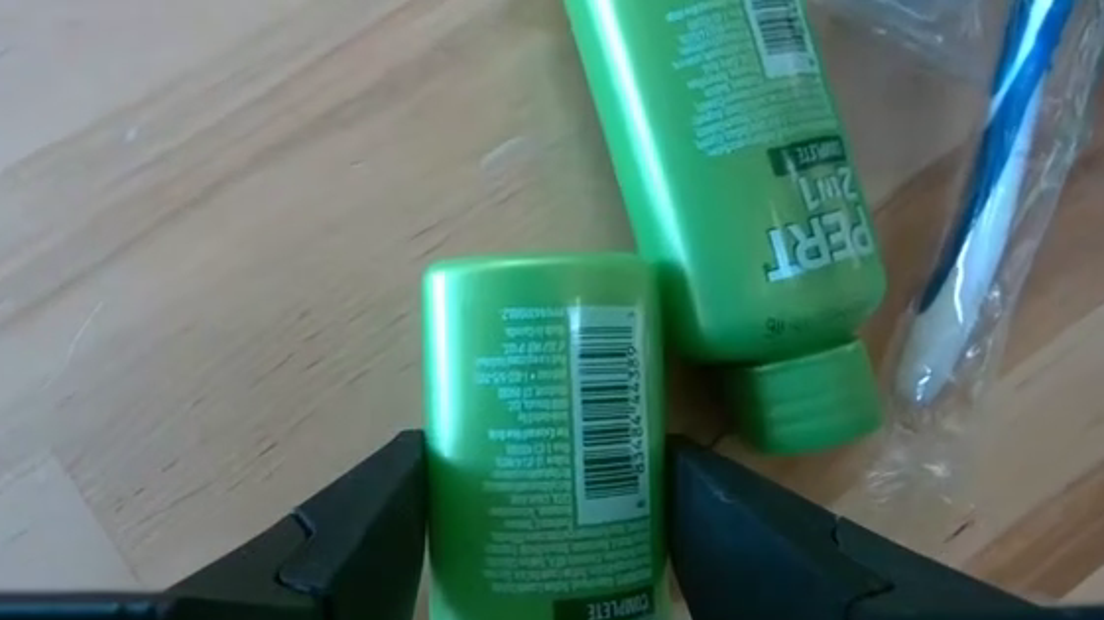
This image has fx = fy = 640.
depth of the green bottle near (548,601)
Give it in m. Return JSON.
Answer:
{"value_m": 0.085}
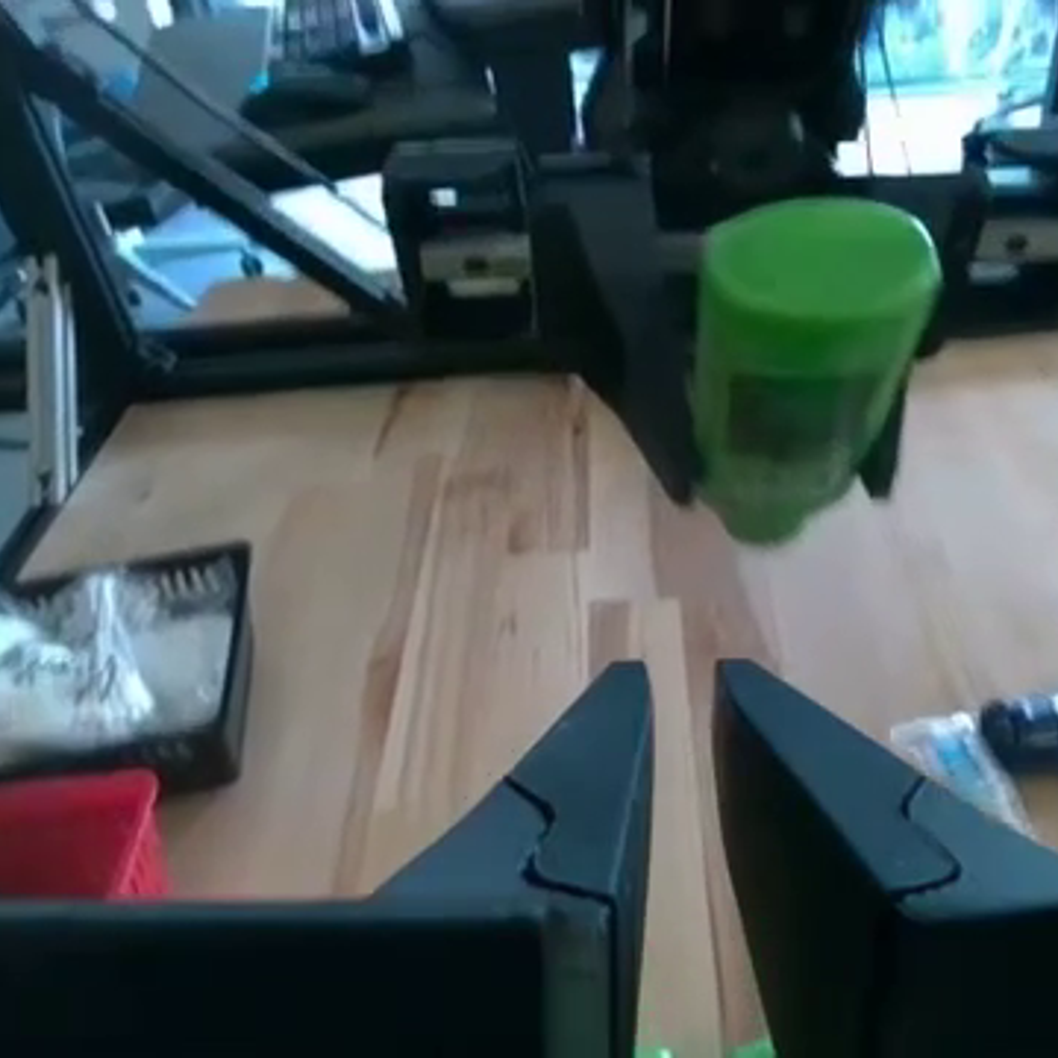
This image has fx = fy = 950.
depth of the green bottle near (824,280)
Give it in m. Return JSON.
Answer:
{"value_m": 0.153}
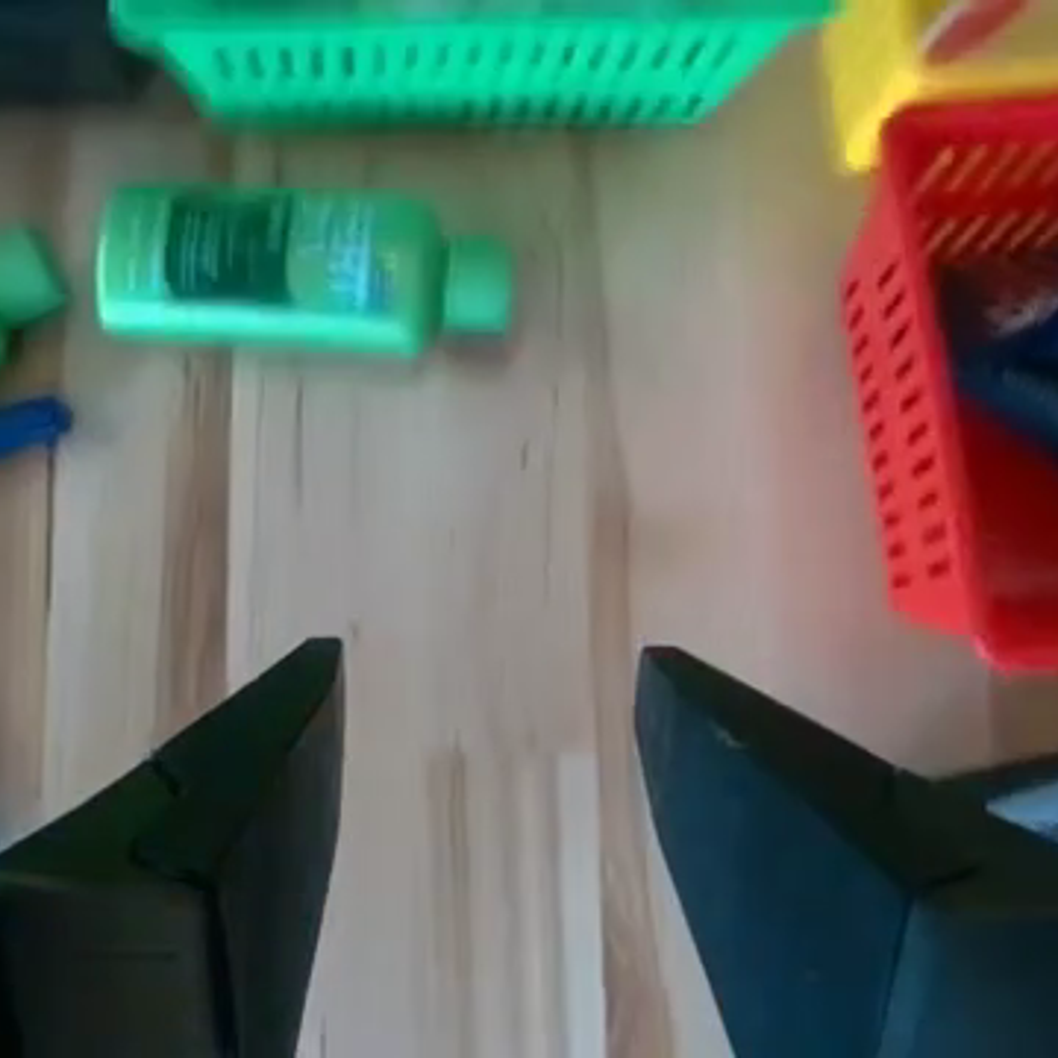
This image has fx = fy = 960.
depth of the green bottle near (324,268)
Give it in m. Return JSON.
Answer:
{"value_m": 0.220}
